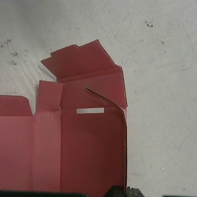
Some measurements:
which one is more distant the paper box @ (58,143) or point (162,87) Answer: point (162,87)
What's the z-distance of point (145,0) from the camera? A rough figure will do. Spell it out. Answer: two hundred forty-one millimetres
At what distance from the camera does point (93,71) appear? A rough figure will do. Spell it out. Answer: one hundred eighty-five millimetres
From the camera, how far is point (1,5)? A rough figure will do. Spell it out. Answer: one hundred eighty-eight millimetres
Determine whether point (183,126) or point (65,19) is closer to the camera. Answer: point (65,19)
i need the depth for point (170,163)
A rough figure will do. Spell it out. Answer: two hundred forty-nine millimetres
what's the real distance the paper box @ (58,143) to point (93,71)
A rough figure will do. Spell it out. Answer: seventy millimetres
